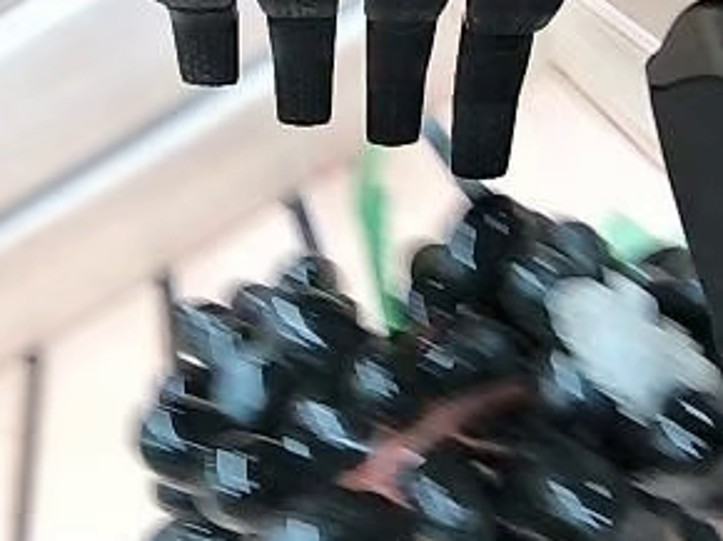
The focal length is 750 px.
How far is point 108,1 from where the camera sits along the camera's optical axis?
0.272m

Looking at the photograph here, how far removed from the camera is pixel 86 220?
329 mm

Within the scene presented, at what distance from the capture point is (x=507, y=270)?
188 mm

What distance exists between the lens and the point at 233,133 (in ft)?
1.051

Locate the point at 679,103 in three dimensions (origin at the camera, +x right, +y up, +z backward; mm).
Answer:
(32, 17, -77)

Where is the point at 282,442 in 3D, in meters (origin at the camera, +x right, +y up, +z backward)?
(-0.019, -0.040, -0.182)

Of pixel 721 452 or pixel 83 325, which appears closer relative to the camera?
pixel 721 452

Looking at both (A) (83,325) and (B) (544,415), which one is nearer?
(B) (544,415)

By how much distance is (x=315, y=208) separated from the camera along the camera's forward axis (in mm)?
322

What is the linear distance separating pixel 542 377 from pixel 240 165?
19.5cm

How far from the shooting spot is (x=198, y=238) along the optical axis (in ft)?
1.118

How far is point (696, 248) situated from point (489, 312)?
0.328 feet

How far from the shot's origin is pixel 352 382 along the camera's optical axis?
0.612 feet

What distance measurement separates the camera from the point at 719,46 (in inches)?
2.68

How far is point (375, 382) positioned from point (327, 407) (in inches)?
0.50

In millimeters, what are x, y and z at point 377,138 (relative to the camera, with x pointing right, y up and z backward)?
(3, 28, -157)

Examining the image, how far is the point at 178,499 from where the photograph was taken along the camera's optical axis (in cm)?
20.7

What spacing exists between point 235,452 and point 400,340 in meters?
0.047

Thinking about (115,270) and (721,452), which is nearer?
(721,452)

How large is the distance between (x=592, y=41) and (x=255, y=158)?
14.8cm

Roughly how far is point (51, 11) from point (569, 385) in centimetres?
22.6
